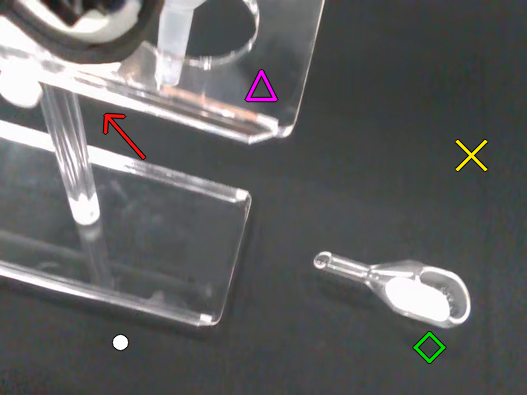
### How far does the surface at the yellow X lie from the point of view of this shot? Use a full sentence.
The distance between the lens and the surface at the yellow X is 16.4 in.

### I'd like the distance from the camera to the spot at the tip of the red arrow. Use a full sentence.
From where the picture was taken, the spot at the tip of the red arrow is about 14.4 in away.

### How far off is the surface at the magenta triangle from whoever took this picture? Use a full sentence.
The camera sees the surface at the magenta triangle at a depth of 6.4 in.

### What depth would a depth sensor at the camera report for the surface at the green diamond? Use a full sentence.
The estimated depth of the surface at the green diamond from the camera is 13.0 in.

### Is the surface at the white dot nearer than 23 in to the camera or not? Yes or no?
yes

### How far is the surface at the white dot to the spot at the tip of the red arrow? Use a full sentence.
Between the surface at the white dot and the spot at the tip of the red arrow, the distance is 6.4 in.

